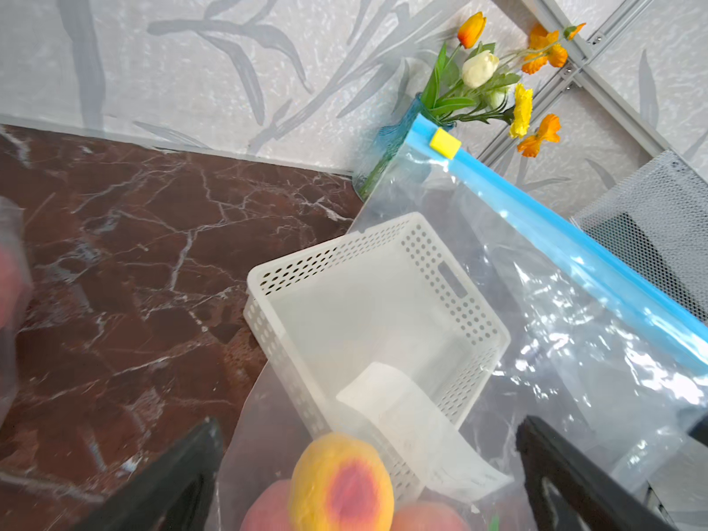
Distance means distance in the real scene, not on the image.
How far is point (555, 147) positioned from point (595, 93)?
0.12 m

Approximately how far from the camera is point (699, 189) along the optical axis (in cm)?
48.9

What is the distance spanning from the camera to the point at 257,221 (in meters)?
0.45

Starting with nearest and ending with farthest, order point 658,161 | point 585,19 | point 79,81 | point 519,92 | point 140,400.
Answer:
point 140,400, point 79,81, point 519,92, point 658,161, point 585,19

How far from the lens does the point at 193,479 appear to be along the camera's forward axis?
0.277ft

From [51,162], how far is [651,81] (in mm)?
983

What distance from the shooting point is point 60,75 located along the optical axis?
1.181 ft

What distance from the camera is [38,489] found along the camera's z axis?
22.9 cm

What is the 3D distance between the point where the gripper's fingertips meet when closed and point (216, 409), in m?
0.27

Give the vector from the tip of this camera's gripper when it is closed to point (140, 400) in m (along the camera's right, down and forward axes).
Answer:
(-0.198, 0.064, 0.185)

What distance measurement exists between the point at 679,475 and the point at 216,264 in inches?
36.47

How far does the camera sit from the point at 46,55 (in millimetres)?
342

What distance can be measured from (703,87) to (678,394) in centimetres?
67.4

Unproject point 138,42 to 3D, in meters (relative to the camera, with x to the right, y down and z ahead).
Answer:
(-0.250, -0.245, 0.361)

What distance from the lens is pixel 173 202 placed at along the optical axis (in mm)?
397

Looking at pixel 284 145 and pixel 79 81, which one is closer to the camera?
pixel 79 81

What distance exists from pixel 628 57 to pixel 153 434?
3.192 ft

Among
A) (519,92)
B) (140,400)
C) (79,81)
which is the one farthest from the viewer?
(519,92)

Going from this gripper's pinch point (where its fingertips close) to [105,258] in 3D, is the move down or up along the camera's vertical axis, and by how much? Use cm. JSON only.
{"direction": "up", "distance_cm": 5.7}

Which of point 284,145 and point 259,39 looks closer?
point 259,39

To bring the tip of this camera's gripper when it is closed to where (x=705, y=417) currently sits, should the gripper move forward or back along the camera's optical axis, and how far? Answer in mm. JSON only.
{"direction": "forward", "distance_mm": 64}

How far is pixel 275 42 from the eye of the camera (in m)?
0.41

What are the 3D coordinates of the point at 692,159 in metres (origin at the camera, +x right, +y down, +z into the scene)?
(0.636, -0.186, 0.521)

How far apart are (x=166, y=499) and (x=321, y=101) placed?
54.0 centimetres

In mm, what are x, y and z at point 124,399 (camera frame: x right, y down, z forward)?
(-202, 111, 276)

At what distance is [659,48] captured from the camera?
54.6 cm

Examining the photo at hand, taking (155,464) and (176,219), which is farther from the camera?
(176,219)
